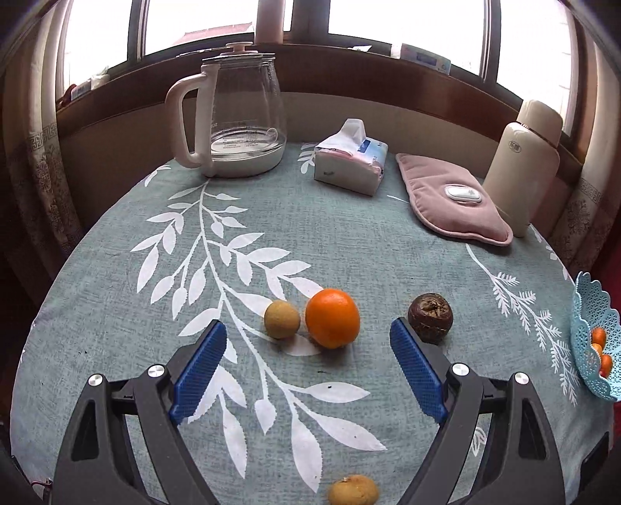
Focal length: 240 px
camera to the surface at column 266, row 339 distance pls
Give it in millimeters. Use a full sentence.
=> The surface at column 266, row 339 appears at a camera distance of 162 mm.
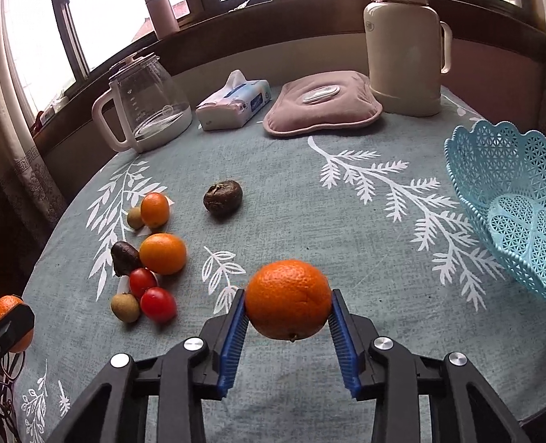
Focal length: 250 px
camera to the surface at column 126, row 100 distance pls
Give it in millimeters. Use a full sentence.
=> The surface at column 126, row 100 appears at a camera distance of 405 mm.
